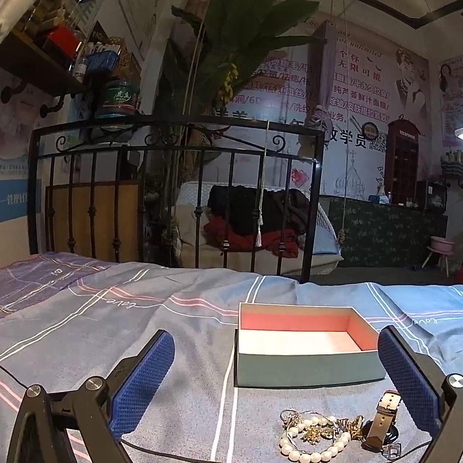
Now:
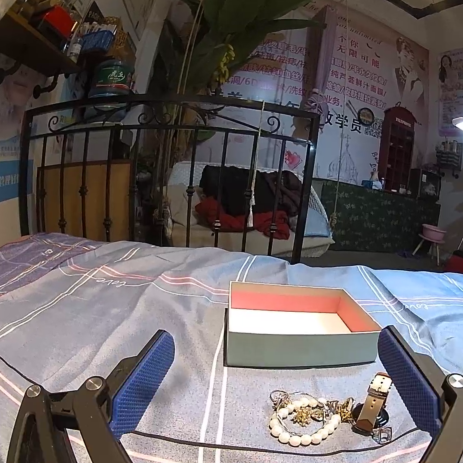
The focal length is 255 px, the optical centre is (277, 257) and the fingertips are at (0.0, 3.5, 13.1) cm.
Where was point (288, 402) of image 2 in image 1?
[298, 421]
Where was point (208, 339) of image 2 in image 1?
[218, 360]
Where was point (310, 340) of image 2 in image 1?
[320, 359]
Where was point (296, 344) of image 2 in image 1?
[306, 364]
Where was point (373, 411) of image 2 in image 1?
[382, 428]
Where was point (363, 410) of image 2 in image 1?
[373, 427]
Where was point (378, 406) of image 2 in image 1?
[387, 423]
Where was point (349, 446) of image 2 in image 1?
out of view
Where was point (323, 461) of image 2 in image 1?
out of view
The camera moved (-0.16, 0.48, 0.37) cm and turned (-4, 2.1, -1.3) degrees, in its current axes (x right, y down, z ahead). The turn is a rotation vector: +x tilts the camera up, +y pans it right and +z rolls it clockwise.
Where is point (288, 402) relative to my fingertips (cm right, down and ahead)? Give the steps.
Same point in image 1: (298, 421)
Lens distortion: too large to triangulate
Estimated depth ≈ 21.9 cm
Right of the camera ≈ 1.0 cm
Down from the camera ≈ 14.1 cm
Offset = (right, down, depth) - fingertips = (1.0, 14.1, 21.9) - (0.0, 3.5, 13.1) = (1.0, 10.6, 8.8) cm
Between the fingers? no
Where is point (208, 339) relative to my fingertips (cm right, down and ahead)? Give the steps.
Same point in image 1: (218, 360)
Lens distortion: too large to triangulate
Estimated depth ≈ 30.7 cm
Right of the camera ≈ -8.9 cm
Down from the camera ≈ 10.5 cm
Offset = (right, down, depth) - fingertips = (-8.9, 10.5, 30.7) - (0.0, 3.5, 13.1) = (-8.9, 7.0, 17.6) cm
Between the fingers? no
